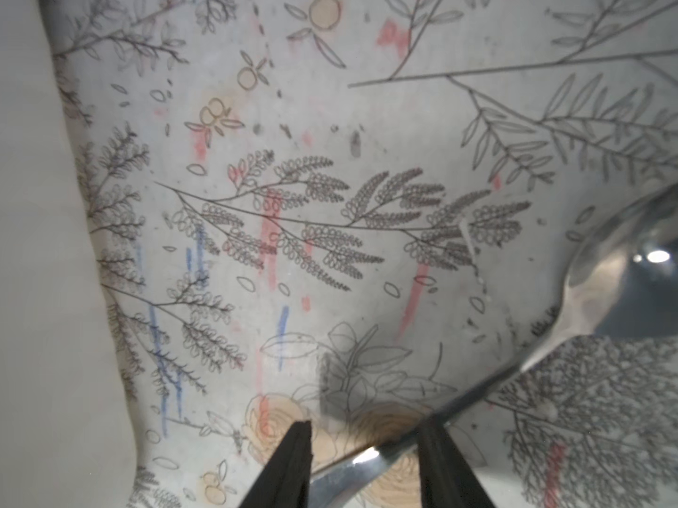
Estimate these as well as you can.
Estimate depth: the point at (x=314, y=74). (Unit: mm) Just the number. 89
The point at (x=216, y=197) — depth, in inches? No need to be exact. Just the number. 4
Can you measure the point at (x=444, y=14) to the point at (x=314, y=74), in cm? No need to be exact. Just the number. 4
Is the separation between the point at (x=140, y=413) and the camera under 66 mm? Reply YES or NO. NO
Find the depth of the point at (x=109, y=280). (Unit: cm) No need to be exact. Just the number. 12
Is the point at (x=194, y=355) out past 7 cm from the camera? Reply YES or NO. YES
